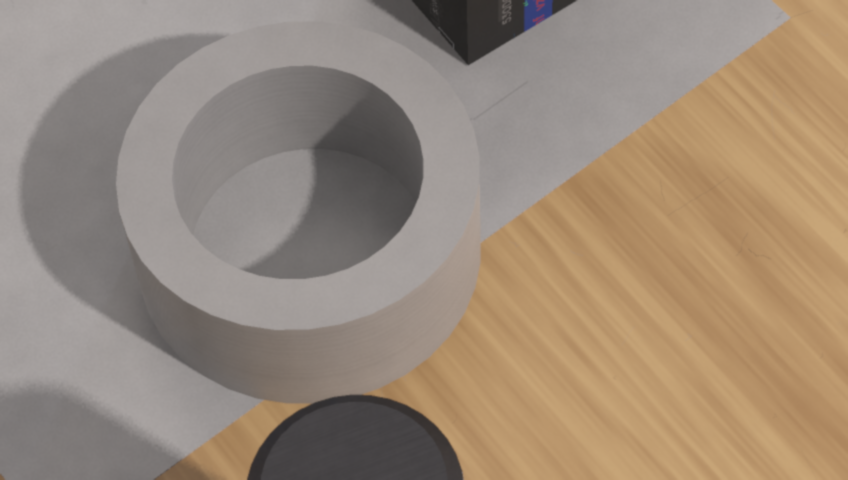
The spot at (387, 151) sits 30 in from the camera.
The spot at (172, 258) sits 27 in from the camera.
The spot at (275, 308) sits 27 in from the camera.
